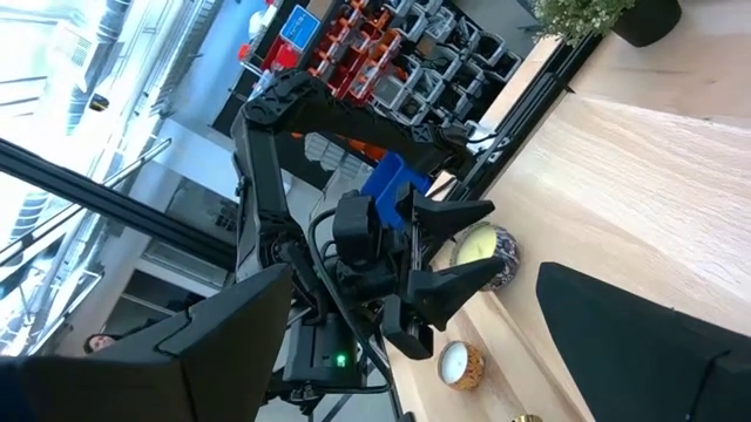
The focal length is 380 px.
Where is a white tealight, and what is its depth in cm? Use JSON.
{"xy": [454, 353], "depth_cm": 51.6}
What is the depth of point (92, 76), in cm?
344.0
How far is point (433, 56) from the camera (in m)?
2.135
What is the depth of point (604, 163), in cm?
31.0
